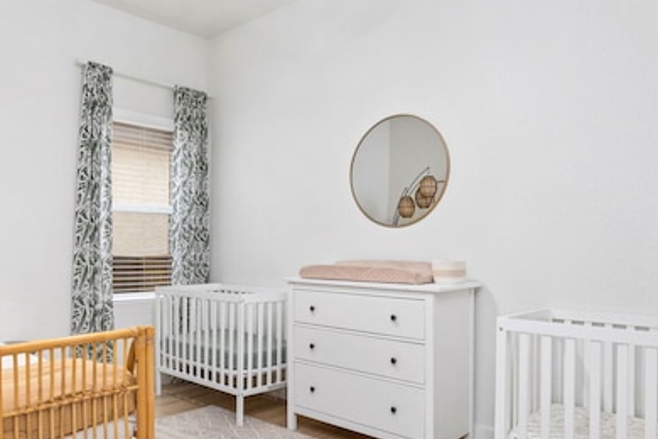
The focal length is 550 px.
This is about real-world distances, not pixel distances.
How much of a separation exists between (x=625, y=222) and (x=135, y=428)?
2.25 m

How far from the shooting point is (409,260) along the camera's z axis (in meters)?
3.27

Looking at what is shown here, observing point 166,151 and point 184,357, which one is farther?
point 166,151

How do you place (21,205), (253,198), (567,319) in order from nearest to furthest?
(567,319) < (21,205) < (253,198)

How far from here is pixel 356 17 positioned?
3.62m

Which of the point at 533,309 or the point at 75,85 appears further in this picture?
the point at 75,85

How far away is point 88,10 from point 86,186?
1221 mm

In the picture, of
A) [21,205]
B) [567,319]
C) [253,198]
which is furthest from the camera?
[253,198]

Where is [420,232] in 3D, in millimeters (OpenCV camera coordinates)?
(513, 81, 3255)

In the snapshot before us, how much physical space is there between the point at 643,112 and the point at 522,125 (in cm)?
51

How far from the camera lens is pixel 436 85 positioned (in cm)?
326

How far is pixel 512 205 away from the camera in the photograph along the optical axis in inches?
116

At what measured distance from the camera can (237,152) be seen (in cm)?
429

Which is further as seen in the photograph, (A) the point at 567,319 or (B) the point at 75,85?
(B) the point at 75,85

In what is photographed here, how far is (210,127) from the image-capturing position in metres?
4.51

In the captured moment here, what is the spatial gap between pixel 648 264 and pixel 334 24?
2307mm

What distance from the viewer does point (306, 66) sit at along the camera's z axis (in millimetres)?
3892

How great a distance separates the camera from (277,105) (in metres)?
4.05

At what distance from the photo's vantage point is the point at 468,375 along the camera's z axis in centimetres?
294

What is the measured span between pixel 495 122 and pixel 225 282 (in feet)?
7.62

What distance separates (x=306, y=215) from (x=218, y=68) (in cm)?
154

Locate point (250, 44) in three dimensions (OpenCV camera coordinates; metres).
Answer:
(-0.61, -1.31, 4.25)

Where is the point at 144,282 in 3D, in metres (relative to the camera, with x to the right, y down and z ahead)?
(-1.39, 0.48, 4.00)
